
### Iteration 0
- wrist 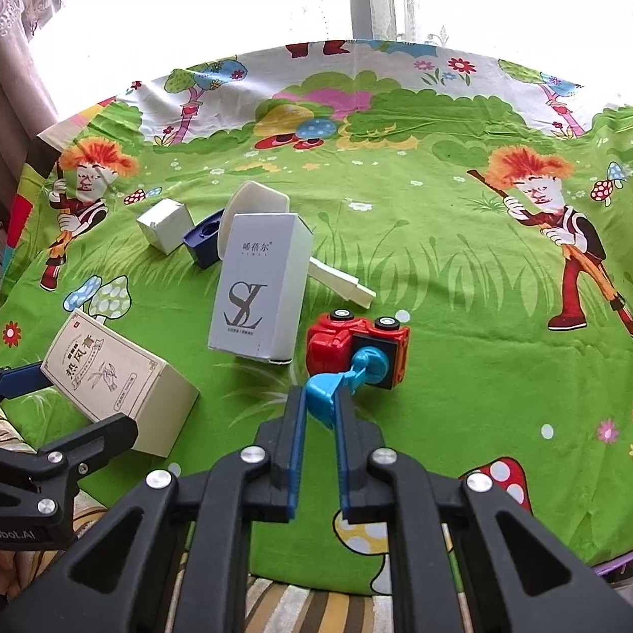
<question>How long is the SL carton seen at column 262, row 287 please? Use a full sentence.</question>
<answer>Measured end to end, the SL carton seen at column 262, row 287 is approximately 83 millimeters.</answer>
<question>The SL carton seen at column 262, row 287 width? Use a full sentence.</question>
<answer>The true width of the SL carton seen at column 262, row 287 is 50 millimeters.</answer>
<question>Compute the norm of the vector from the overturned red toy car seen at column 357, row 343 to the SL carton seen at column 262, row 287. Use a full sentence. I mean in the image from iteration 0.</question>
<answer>The distance from the overturned red toy car seen at column 357, row 343 to the SL carton seen at column 262, row 287 is 59 millimeters.</answer>

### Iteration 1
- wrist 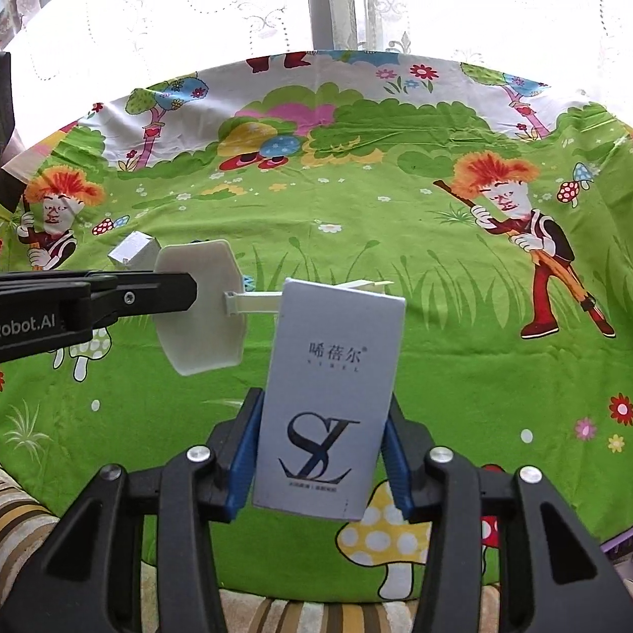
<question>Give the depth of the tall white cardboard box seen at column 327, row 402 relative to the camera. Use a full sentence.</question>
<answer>Seen from the camera, the tall white cardboard box seen at column 327, row 402 lies at a depth of 97 millimeters.</answer>
